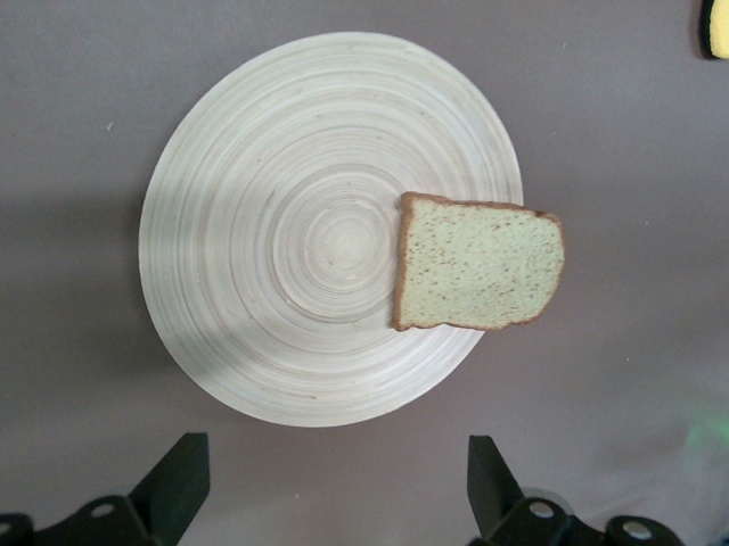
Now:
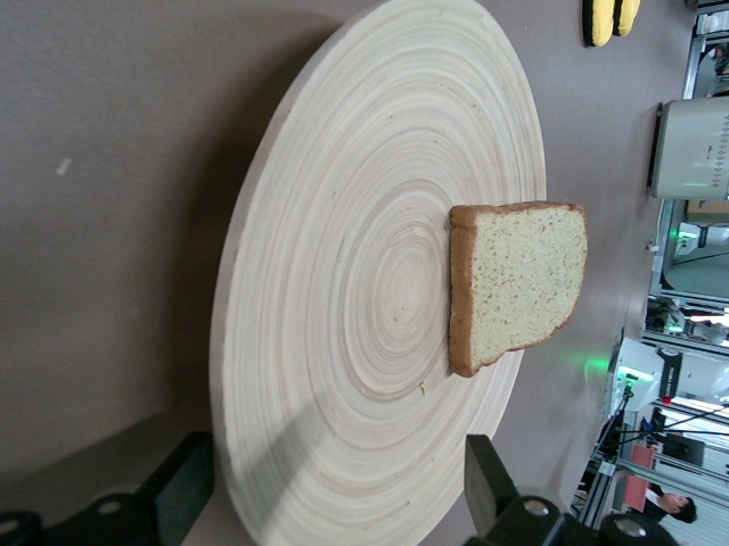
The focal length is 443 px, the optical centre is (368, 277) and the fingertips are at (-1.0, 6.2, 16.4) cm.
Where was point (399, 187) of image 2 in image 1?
[337, 166]
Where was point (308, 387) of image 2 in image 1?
[229, 276]
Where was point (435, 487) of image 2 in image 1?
[348, 401]
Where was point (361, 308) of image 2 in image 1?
[292, 244]
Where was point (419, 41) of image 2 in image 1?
[335, 66]
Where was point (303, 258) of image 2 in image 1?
[228, 194]
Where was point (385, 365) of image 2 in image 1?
[315, 293]
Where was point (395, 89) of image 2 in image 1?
[318, 97]
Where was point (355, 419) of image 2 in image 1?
[276, 317]
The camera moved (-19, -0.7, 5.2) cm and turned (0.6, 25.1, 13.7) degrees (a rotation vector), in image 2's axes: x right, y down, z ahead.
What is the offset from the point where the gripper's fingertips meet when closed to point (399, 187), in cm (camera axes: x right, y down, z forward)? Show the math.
Match in image 1: (337, 166)
Lens distortion: small
Without the rotation = (337, 166) rotated by (-0.6, -25.1, -13.7) degrees = (93, 192)
Disparity in x = 93 - 399 = -306 px
Pixels from centre = 93 - 368 = -275 px
Depth = (focal length * move right - pixels from centre * move ahead) / disparity = (443 * (-19) - (-275) * 5.2) / (-306) = (-8417 - (-1430)) / (-306) = -6987 / (-306) = 22.8 cm
Right of the camera = (x - centre x) * depth / focal length = (399 - 368) * 22.8 / 443 = 1.6 cm
Down from the camera = (y - centre y) * depth / focal length = (187 - 277) * 22.8 / 443 = -4.6 cm
Offset = (right, down, depth) - fingertips = (1.6, -4.6, 22.8) - (-1.0, 6.2, 16.4) = (2.6, -10.8, 6.4) cm
Between the fingers? no
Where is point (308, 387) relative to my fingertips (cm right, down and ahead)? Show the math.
Match in image 1: (229, 276)
Lens distortion: small
Without the rotation = (229, 276) rotated by (-0.6, -25.1, -13.7) degrees = (-30, 352)
Disparity in x = -30 - 308 = -338 px
Pixels from centre = -30 - 368 = -398 px
Depth = (focal length * move right - pixels from centre * move ahead) / disparity = (443 * (-19) - (-398) * 5.2) / (-338) = (-8417 - (-2069.6)) / (-338) = -6347.4 / (-338) = 18.8 cm
Right of the camera = (x - centre x) * depth / focal length = (308 - 368) * 18.8 / 443 = -2.5 cm
Down from the camera = (y - centre y) * depth / focal length = (387 - 277) * 18.8 / 443 = 4.7 cm
Offset = (right, down, depth) - fingertips = (-2.5, 4.7, 18.8) - (-1.0, 6.2, 16.4) = (-1.5, -1.5, 2.4) cm
Between the fingers? no
